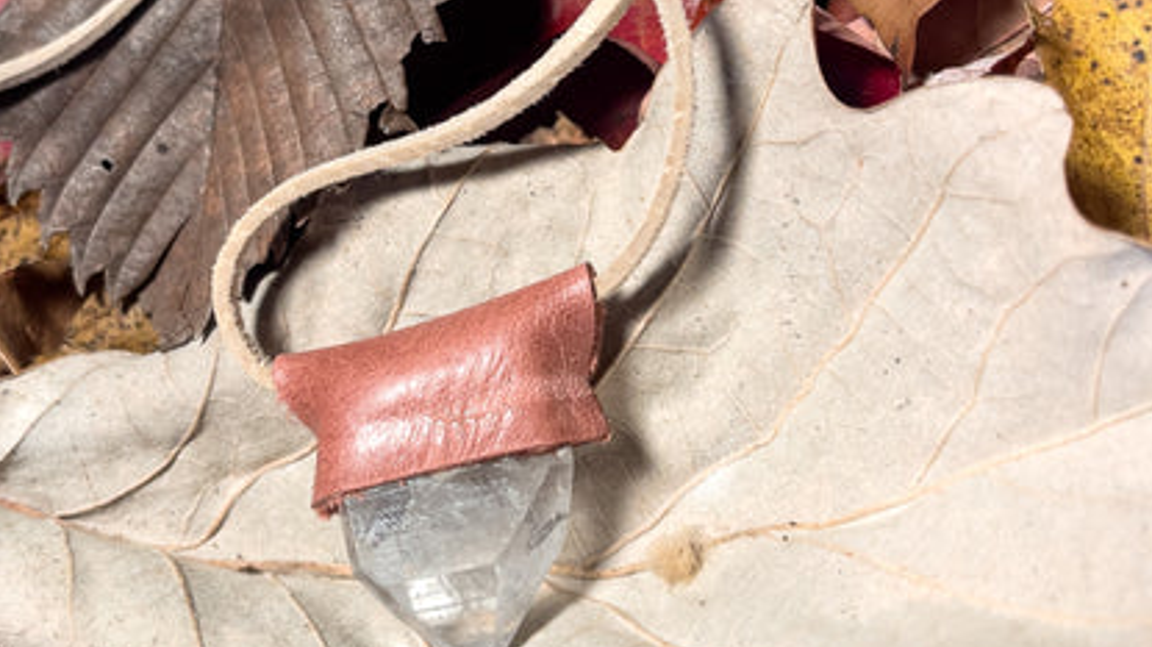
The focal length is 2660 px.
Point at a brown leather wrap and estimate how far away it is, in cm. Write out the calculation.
Position in the image: (451, 387)
Edge pixels: (312, 431), (598, 342)
Size in pixels = √((598 - 312)² + (431 - 342)²) = 300 px
Real size ≈ 2.7 cm
Depth = focal length · real size / size in pixels = 2660 · 2.7 / 300 = 23.9 cm
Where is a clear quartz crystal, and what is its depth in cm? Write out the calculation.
Position in the image: (464, 548)
Edge pixels: (376, 590), (570, 492)
Size in pixels = √((570 - 376)² + (590 - 492)²) = 217 px
Real size ≈ 2.0 cm
Depth = focal length · real size / size in pixels = 2660 · 2.0 / 217 = 24.5 cm
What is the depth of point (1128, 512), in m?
0.228
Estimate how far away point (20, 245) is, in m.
0.301
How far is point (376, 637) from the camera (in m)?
0.259
